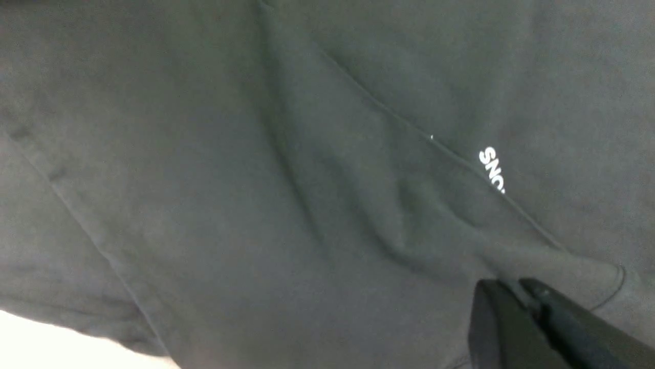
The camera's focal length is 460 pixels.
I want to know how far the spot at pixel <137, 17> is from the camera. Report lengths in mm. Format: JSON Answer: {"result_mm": 240}
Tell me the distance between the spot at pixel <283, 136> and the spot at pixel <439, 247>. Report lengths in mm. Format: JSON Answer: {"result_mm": 92}
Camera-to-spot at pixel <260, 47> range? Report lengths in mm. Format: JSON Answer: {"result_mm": 229}
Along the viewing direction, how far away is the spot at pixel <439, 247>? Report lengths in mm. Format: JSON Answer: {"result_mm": 221}
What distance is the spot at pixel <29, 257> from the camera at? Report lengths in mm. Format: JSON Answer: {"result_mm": 254}
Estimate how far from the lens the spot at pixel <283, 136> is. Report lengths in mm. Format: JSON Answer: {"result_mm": 227}
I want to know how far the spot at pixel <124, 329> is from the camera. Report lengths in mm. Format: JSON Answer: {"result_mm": 257}
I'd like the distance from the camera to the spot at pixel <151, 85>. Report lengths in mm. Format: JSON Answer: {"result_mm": 237}
